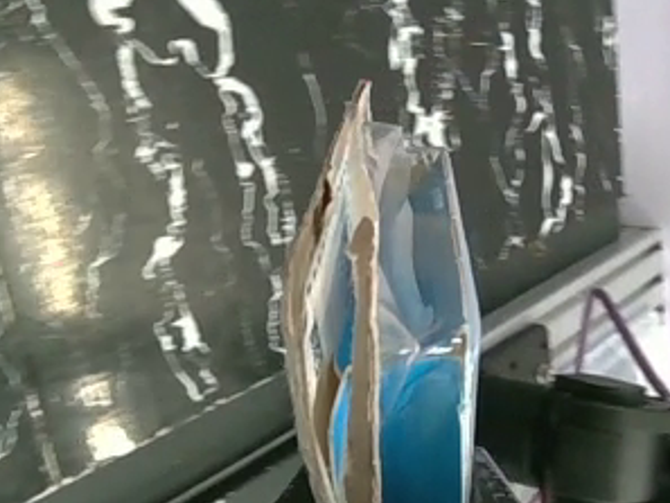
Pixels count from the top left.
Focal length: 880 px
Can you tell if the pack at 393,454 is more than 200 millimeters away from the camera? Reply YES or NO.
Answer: NO
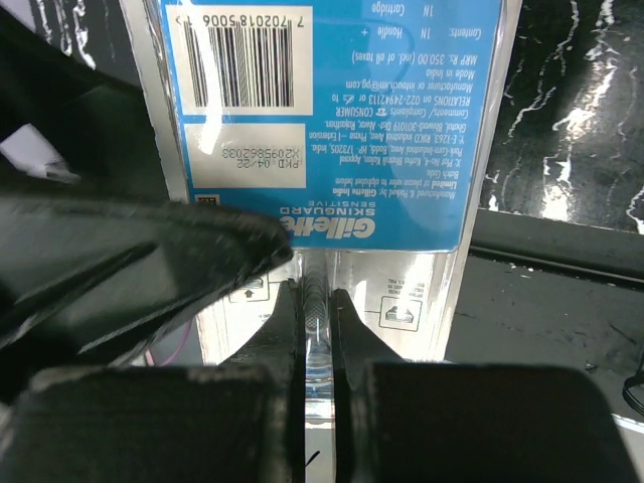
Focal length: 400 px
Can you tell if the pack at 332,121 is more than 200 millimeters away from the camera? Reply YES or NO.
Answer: NO
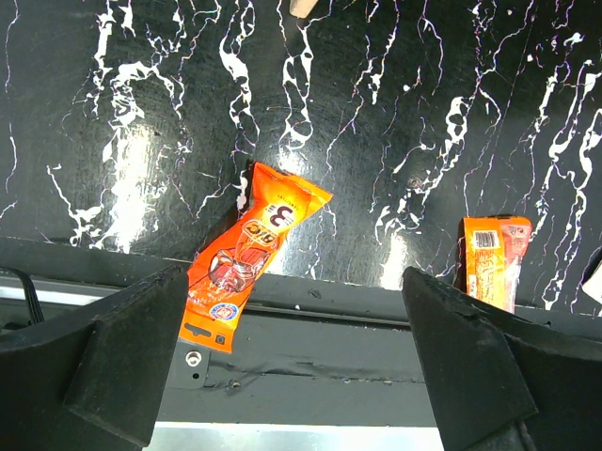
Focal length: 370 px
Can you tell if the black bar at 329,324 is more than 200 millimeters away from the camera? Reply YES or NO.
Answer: YES
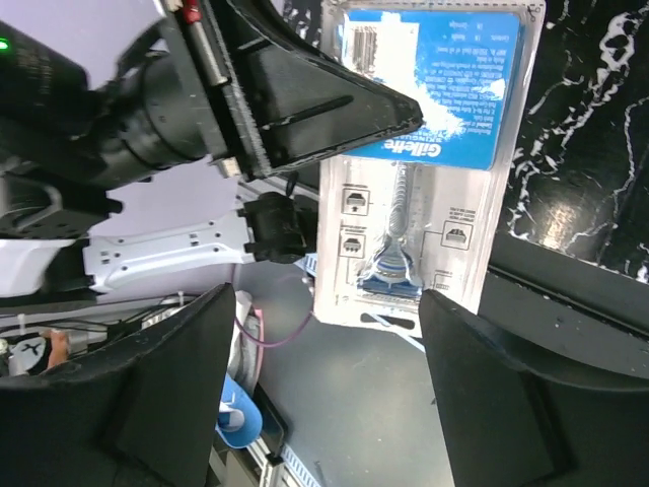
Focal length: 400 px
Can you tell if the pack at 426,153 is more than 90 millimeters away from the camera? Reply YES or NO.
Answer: YES
